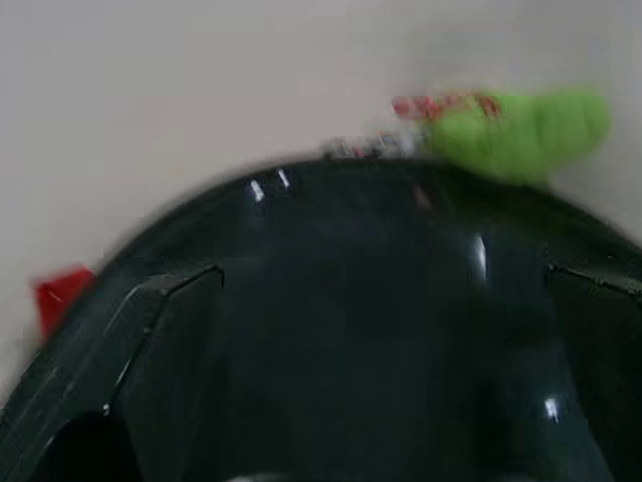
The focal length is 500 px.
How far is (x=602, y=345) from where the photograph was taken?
0.083 meters

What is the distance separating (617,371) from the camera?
0.078 metres

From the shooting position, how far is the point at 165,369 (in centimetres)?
7.4

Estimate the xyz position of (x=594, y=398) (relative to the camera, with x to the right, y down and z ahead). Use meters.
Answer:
(0.049, 0.028, 0.086)

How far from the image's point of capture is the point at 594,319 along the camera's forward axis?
3.37 inches

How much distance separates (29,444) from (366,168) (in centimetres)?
15.7

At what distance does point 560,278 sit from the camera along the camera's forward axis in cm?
9.9

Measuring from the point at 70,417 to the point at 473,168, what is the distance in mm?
167

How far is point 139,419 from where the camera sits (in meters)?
0.065

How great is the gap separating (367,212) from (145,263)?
3.17 inches

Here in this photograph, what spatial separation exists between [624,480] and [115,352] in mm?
80

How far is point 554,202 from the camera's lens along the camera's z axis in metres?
0.184

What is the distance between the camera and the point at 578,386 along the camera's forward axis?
9.1cm

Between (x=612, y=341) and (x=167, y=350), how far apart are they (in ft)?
0.233

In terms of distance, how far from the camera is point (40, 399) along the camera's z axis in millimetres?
62

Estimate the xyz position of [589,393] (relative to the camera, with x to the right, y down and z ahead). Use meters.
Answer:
(0.049, 0.028, 0.087)

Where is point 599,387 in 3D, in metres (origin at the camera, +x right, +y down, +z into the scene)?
(0.049, 0.026, 0.084)
